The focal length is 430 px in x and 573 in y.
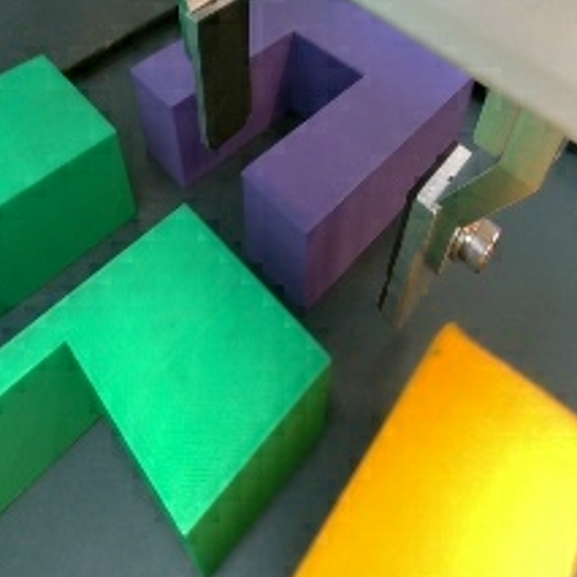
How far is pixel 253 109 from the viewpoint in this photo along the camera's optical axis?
0.19 m

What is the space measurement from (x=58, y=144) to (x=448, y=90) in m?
0.14

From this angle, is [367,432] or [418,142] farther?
[418,142]

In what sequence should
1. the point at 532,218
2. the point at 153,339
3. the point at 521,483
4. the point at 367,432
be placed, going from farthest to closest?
the point at 532,218, the point at 367,432, the point at 153,339, the point at 521,483

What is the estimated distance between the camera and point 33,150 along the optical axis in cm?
14.2

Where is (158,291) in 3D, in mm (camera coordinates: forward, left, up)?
(113, 35, -1)

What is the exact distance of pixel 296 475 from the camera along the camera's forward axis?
12.0 cm

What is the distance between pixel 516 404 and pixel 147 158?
160 millimetres

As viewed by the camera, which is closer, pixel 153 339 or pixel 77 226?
pixel 153 339

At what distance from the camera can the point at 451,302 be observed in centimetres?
15.1

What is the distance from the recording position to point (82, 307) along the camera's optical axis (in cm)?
11.0

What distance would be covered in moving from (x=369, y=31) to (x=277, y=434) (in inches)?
5.68

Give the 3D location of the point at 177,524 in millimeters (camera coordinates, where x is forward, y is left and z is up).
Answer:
(85, 22, -36)

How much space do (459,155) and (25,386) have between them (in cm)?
11.8

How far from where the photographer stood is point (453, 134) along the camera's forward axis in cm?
18.0

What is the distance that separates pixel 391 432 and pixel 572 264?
0.12m

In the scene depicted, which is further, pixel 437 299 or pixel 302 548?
pixel 437 299

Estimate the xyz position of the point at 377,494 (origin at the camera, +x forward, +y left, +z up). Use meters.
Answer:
(0.081, -0.017, -0.029)

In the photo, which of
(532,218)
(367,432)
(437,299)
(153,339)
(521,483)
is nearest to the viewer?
(521,483)

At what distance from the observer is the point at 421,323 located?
14.6 centimetres

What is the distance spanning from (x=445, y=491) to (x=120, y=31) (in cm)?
23.2

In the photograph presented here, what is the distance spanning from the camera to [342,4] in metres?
0.20

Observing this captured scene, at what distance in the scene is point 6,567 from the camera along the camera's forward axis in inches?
4.19
